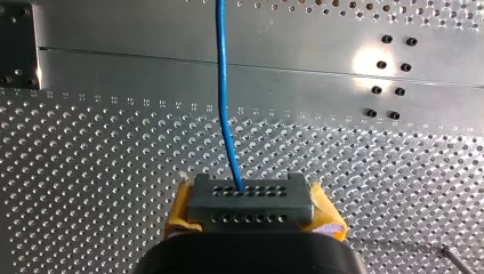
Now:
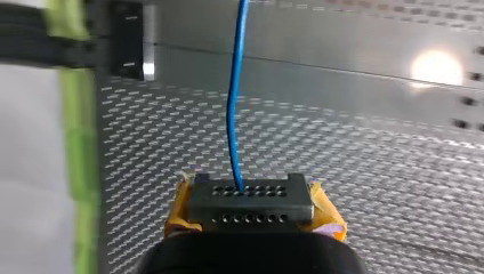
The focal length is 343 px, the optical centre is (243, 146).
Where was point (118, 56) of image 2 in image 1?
[2, 64]
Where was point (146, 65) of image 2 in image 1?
[39, 73]
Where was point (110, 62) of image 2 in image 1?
out of view
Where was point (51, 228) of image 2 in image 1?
out of view
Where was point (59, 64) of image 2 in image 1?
out of view
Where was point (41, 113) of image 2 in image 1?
out of view
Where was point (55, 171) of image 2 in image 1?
out of view
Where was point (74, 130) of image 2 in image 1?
out of view
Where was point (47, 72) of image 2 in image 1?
out of view
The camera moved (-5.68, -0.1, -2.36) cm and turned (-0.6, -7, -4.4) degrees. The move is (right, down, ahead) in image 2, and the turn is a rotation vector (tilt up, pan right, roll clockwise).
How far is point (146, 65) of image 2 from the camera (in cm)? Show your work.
Same point in image 1: (39, 73)
Lens distortion: small
With the camera's turn undone = (39, 73) rotated by (0.6, 7, 4.4) degrees = (97, 61)
Shift in x = 97 - 146 = -49 px
Pixels from centre = 97 - 243 = -146 px
Depth = (focal length * move right - pixels from centre * move ahead) / shift = (343 * (-5.68) - (-146) * (-2.36)) / (-49) = (-1948.24 - 344.56) / (-49) = -2292.8 / (-49) = 46.8 cm
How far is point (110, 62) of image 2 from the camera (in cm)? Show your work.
Same point in image 1: out of view, so can't triangulate
Depth ~ 47.9 cm
